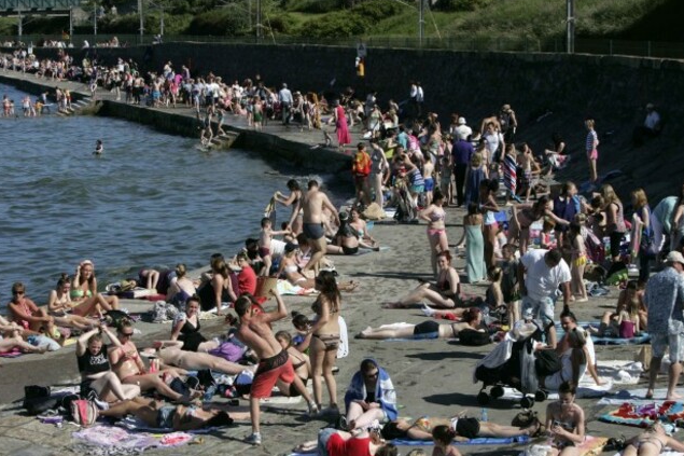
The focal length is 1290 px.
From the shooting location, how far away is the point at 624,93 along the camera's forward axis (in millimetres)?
28497

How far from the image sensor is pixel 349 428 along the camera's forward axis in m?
10.8

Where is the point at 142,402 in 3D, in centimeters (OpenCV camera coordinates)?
(-185, 162, 1194)

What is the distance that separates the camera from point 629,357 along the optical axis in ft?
42.5

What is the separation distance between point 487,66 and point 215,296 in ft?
72.1

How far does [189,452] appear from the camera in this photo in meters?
11.1

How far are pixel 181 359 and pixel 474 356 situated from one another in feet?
10.0

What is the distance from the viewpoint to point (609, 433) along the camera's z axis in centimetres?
1063

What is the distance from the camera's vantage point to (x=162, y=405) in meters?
12.0

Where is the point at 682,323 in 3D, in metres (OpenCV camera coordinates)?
(2.94, 0.83, 11.10)

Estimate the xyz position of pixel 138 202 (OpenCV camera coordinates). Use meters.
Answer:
(-5.55, -0.71, 35.10)

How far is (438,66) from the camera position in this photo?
40286mm

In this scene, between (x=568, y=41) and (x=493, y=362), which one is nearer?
(x=493, y=362)

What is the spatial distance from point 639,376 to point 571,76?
20.3 m

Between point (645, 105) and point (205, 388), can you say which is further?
point (645, 105)

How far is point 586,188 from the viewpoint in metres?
23.8

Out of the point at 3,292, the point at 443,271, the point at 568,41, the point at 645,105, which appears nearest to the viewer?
the point at 443,271

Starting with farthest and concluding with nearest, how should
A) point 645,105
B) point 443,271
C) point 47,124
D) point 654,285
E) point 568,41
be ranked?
point 47,124 > point 568,41 > point 645,105 > point 443,271 > point 654,285

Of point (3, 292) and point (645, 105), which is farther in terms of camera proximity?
point (645, 105)

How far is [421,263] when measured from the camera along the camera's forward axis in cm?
1879

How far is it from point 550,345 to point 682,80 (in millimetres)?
15248

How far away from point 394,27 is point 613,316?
53393 millimetres

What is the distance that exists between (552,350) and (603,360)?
126cm
